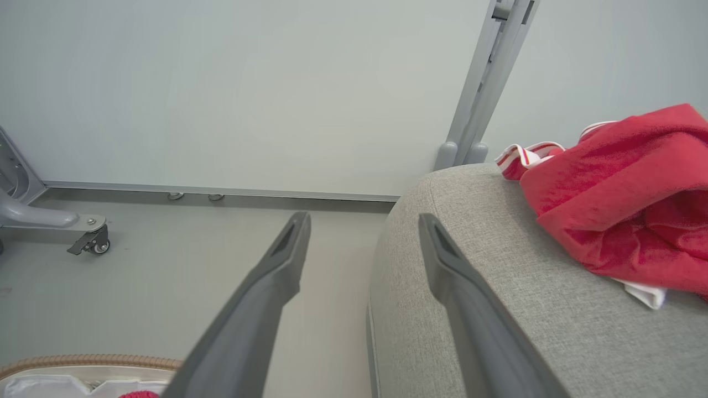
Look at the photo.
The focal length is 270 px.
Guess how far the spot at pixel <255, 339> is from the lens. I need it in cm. 6.5
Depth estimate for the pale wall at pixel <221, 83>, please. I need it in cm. 48.9
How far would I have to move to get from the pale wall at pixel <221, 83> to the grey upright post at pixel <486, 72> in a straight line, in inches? 18.9
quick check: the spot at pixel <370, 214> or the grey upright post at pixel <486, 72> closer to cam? grey upright post at pixel <486, 72>
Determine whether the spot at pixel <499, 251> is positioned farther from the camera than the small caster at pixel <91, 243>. no
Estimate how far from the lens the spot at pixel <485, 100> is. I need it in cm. 51.8
